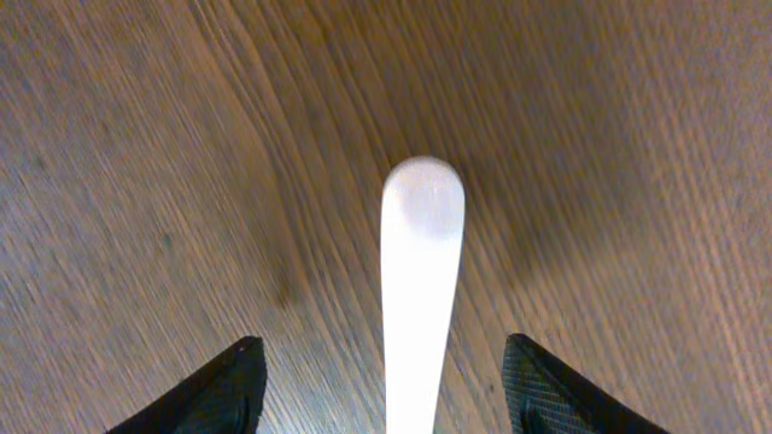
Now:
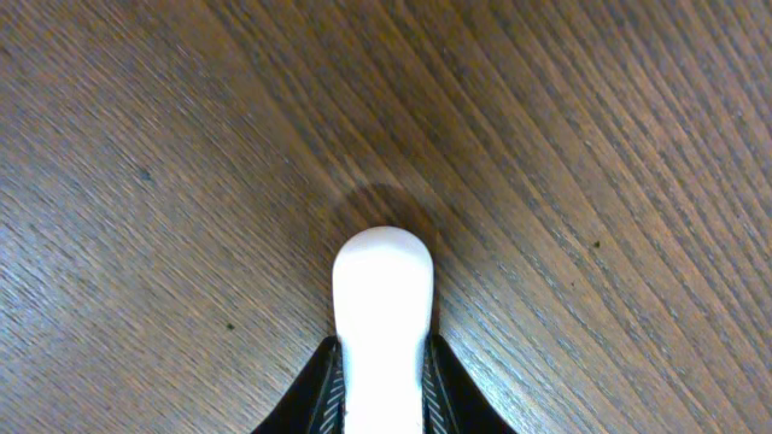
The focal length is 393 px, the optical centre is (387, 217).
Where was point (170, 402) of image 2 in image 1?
out of view
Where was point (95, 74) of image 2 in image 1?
[165, 161]
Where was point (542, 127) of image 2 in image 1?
[468, 290]
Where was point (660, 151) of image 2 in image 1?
[544, 329]
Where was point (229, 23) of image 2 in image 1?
[276, 160]
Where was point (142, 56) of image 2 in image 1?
[205, 161]
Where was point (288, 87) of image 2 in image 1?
[301, 212]
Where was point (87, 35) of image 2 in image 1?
[172, 136]
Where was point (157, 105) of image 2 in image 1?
[200, 195]
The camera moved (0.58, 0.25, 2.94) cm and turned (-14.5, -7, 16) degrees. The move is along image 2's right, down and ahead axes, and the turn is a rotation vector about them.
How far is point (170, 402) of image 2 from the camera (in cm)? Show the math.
In image 1: out of view, so can't triangulate
Depth by eye ≈ 10.5 cm
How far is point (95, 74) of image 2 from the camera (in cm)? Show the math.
In image 1: (165, 161)
Lens distortion: small
Without the rotation = (165, 161) rotated by (14.5, 7, -16) degrees = (195, 120)
Parallax in x = 195 − 95 = 100 px
Pixels from centre = 195 − 387 = -192 px
Depth = (focal length × move right − pixels from centre × move ahead) ÷ parallax = (393 × 0.58 − (-192) × 2.94) ÷ 100 = (227.94 − (-564.48)) ÷ 100 = 792.42 ÷ 100 = 7.9 cm
